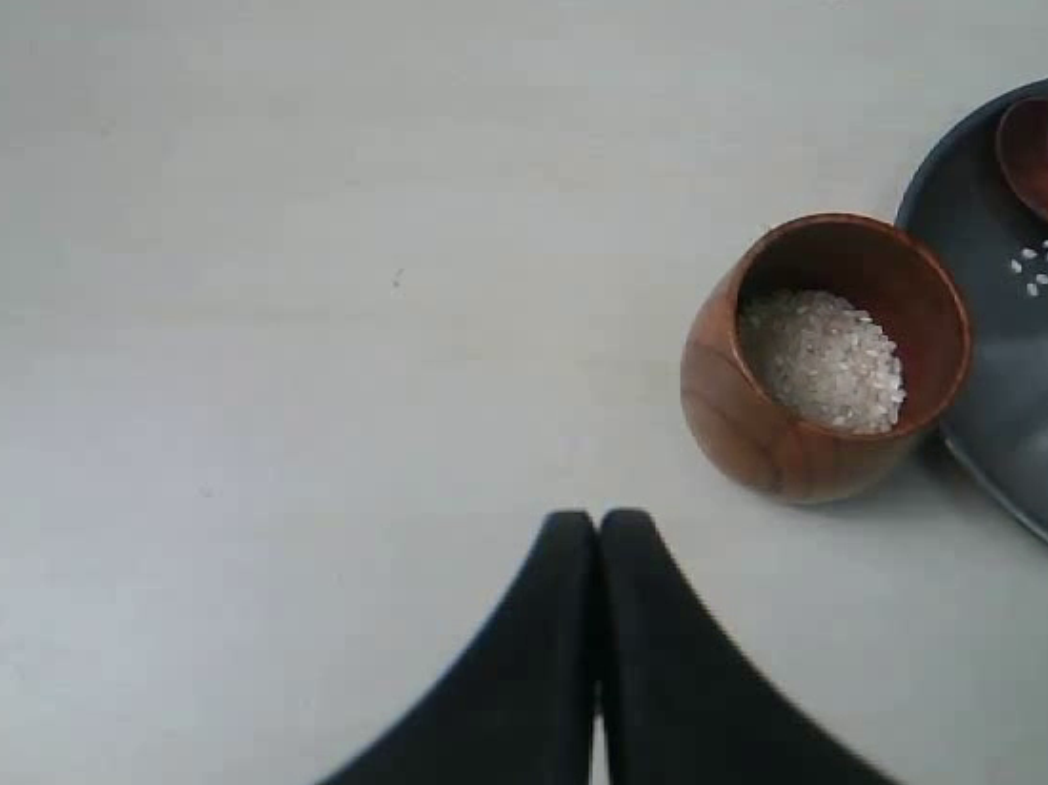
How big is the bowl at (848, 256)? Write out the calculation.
Physical size ≈ 8.7 cm
Opposite edges: (716, 464), (929, 252)
Size in the image = √((929 − 716)² + (464 − 252)²) = 301 px
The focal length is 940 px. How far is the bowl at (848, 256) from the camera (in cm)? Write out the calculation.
Distance = focal length × physical size / size in the image = 940 × 8.7 / 301 = 27.2 cm
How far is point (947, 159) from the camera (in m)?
0.351
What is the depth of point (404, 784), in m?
0.063
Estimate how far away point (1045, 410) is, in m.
0.327
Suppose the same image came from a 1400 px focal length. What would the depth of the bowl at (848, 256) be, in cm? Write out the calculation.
Distance = focal length × physical size / size in the image = 1400 × 8.7 / 301 = 40.5 cm
